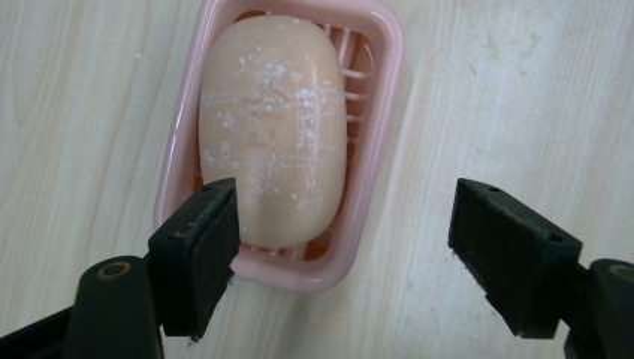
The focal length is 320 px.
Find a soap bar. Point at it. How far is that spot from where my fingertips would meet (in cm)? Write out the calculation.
Where the fingertips would meet: pixel (346, 198), depth: about 11.2 cm
Soap bar: pixel (271, 123), depth: about 11.5 cm
Forward = object depth - fingertip depth = 11.5 - 11.2 = 0.3 cm
Right of the fingertips: about -2.6 cm
Down from the fingertips: about -2.6 cm
Distance = sqrt(forward^2 + right^2 + down^2) = sqrt(0.3^2 + (-2.6)^2 + (-2.6)^2) = 3.7 cm
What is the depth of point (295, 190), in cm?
11.7
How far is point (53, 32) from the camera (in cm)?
16.3
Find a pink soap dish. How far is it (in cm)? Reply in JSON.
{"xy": [304, 268], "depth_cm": 13.2}
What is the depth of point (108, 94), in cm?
16.2
